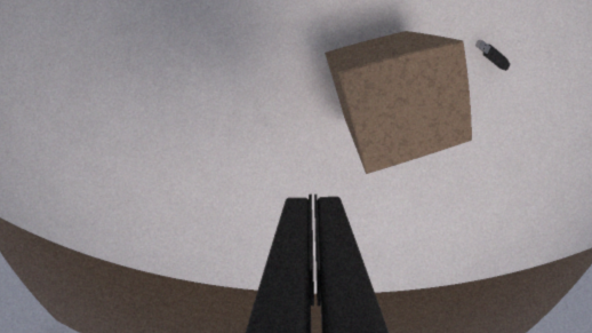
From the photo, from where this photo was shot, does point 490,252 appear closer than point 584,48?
No

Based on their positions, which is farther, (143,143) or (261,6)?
(143,143)

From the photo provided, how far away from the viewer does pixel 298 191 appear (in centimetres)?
26.7

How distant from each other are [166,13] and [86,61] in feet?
0.351

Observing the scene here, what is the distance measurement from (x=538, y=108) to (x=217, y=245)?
0.415m

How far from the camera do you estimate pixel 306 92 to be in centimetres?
21.6

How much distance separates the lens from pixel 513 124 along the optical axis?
221mm

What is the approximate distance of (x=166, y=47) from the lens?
7.73 inches

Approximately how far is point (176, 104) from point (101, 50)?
0.100 m

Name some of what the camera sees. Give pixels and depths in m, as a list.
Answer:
- plug (493,55): 0.178 m
- box (402,96): 0.126 m

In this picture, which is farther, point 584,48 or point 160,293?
point 160,293

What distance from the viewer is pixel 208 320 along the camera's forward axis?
206.4cm

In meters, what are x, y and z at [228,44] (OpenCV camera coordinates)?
(-0.056, -0.097, 0.196)

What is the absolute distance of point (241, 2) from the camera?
0.179 metres

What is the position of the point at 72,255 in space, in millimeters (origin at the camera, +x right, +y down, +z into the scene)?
(-2046, 835, 1770)

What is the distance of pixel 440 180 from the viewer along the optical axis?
0.258m

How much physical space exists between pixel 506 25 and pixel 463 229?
251 millimetres

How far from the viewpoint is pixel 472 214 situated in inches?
11.18
